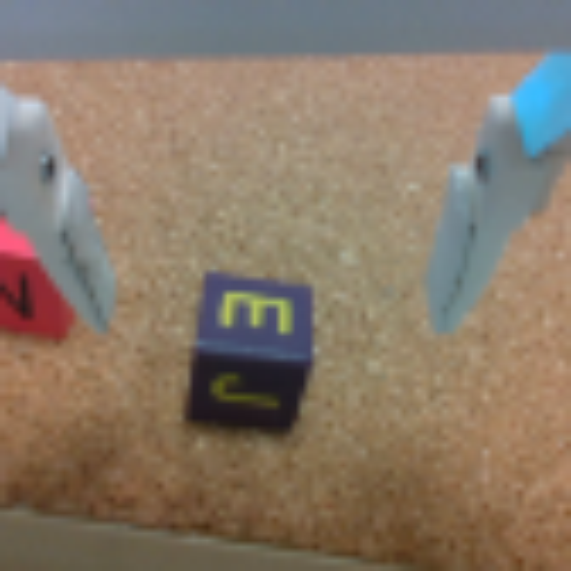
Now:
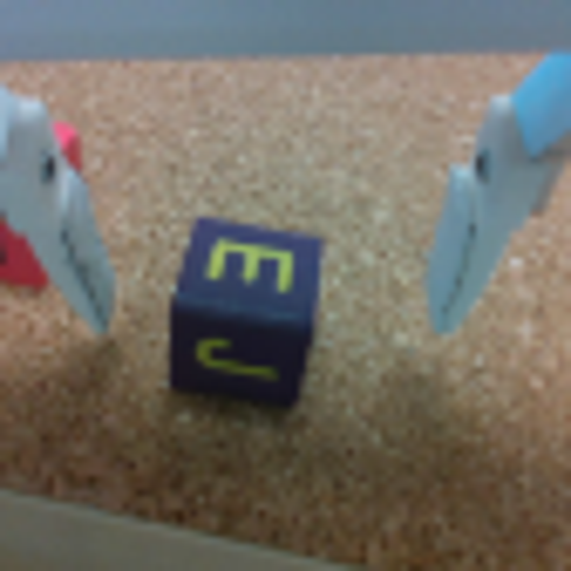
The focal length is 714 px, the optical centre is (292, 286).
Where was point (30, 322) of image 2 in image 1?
[57, 369]
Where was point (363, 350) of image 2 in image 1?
[343, 377]
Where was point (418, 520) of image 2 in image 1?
[401, 516]
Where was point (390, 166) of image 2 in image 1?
[352, 214]
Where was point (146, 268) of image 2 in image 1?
[152, 317]
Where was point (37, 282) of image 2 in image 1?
[60, 333]
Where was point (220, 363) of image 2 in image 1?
[233, 396]
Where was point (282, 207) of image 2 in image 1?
[263, 255]
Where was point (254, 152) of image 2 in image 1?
[234, 206]
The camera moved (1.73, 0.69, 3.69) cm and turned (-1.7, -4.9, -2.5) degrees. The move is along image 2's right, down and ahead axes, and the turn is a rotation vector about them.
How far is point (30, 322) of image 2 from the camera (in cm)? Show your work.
Same point in image 1: (57, 369)
Lens distortion: small
Corrected for the turn = (57, 369) rotated by (1.7, 4.9, 2.5) degrees = (121, 337)
Parallax in x = 121 - 30 = 91 px
Pixels from centre = 121 - 292 = -171 px
Depth = (focal length * move right - pixels from centre * move ahead) / parallax = (714 * 1.73 - (-171) * 3.69) / 91 = (1235.22 - (-630.99)) / 91 = 1866.21 / 91 = 20.5 cm
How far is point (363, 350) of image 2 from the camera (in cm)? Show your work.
Same point in image 1: (343, 377)
Lens distortion: small
Corrected for the turn = (343, 377) rotated by (1.7, 4.9, 2.5) degrees = (401, 360)
Parallax in x = 401 - 363 = 38 px
Pixels from centre = 401 - 292 = 109 px
Depth = (focal length * move right - pixels from centre * move ahead) / parallax = (714 * 1.73 - 109 * 3.69) / 38 = (1235.22 - 402.21) / 38 = 833.01 / 38 = 21.9 cm
